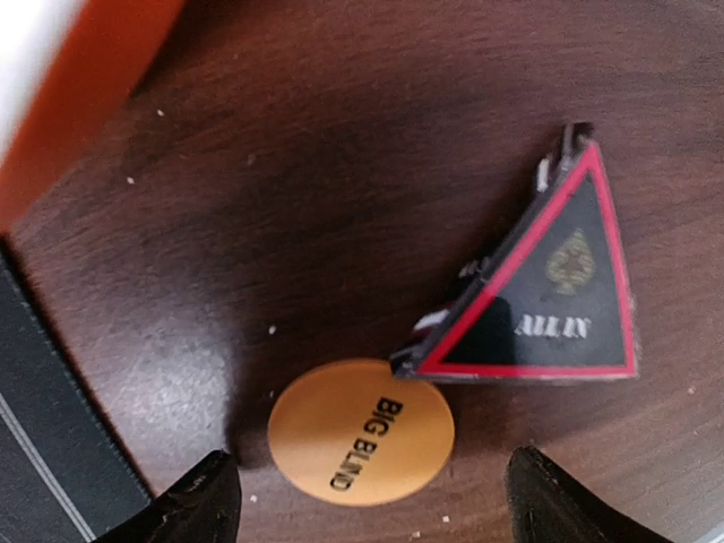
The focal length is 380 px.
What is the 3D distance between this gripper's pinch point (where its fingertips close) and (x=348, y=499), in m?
0.015

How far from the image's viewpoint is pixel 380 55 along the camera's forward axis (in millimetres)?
70

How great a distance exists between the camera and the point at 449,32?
0.226 feet

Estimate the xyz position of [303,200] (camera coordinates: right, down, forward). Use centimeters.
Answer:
(-1.3, -1.4, 7.8)

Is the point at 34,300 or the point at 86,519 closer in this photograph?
the point at 34,300

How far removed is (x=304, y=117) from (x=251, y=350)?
0.054 m

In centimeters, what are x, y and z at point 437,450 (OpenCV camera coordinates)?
(1.9, 4.9, 9.4)

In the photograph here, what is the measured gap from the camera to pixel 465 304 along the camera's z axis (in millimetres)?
76

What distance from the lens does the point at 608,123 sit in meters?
0.075

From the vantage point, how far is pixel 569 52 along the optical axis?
70mm

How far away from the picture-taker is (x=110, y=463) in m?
0.093

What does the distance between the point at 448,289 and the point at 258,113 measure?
56 mm

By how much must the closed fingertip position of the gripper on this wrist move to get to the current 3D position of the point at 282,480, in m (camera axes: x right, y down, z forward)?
(-0.026, 0.007, 0.006)

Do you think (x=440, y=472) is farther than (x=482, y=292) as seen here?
Yes

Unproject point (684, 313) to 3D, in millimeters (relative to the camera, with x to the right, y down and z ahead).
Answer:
(99, 14, 90)

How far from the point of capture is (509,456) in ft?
0.326

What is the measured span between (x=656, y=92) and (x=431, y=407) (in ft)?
0.331

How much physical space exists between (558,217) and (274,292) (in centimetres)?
6.2

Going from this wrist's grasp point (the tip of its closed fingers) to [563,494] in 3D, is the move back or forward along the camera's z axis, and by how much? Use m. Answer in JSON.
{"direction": "back", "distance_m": 0.027}

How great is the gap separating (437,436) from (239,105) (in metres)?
0.092

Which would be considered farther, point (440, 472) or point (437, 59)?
point (440, 472)

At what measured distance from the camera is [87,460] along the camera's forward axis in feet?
0.304

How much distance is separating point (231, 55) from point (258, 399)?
8.0 cm

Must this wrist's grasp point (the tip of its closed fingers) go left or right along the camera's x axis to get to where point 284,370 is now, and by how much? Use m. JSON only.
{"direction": "left", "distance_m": 0.021}

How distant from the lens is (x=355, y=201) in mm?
78
